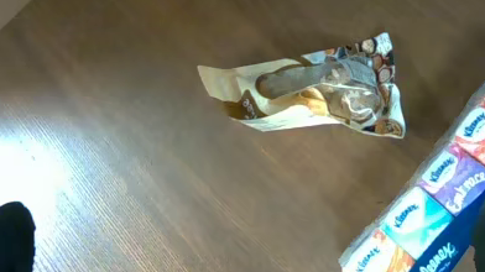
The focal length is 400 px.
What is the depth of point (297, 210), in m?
0.43
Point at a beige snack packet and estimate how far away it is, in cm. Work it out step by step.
Pixel: (324, 88)
Edge pixels: (228, 114), (394, 84)
Span in the image = sqrt((394 - 228)**2 + (114 - 84)**2) = 169 px
True span ~ 17.6 cm
Depth = focal length * true span / span in the image = 400 * 17.6 / 169 = 41.7 cm
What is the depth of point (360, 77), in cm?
41.6
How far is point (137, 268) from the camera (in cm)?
43.6
